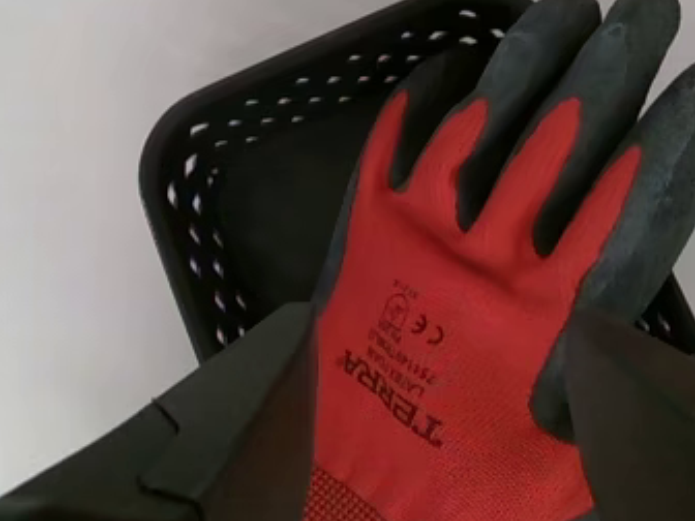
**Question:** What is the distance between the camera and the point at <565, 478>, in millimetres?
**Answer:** Approximately 171 mm

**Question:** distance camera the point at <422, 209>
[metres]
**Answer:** Approximately 0.188 m

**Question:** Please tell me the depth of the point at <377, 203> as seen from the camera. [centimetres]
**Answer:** Approximately 19.6 cm

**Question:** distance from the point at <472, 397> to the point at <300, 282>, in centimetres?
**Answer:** Approximately 12.6 cm

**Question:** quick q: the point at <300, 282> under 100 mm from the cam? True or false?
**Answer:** False

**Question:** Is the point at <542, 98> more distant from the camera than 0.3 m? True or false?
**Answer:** False

